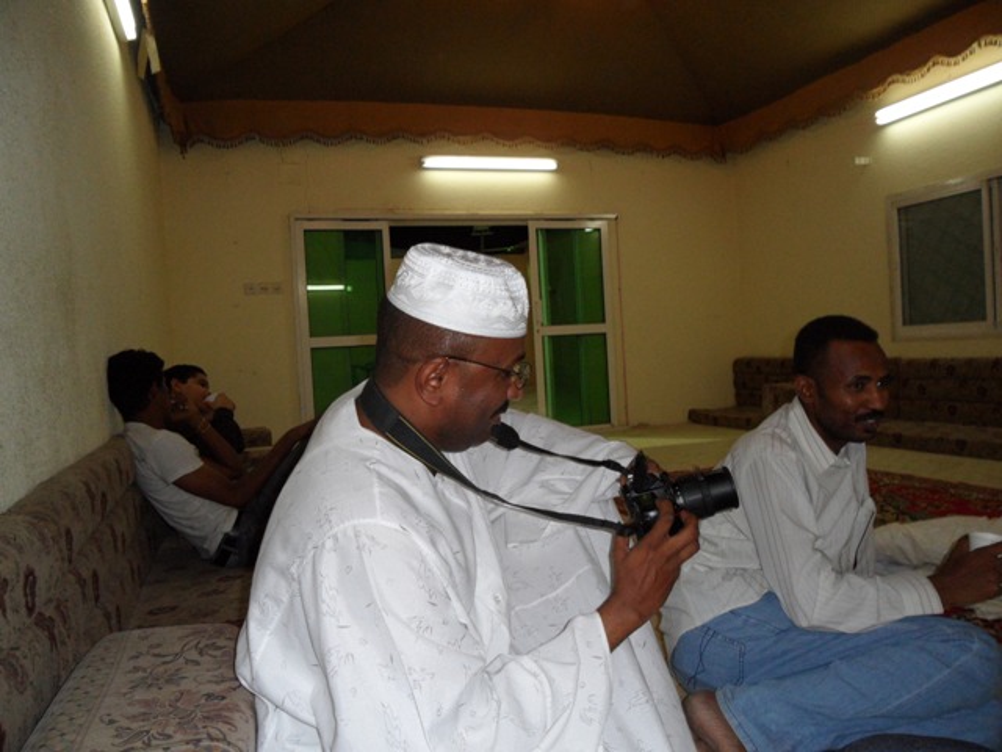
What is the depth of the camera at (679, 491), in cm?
112.0
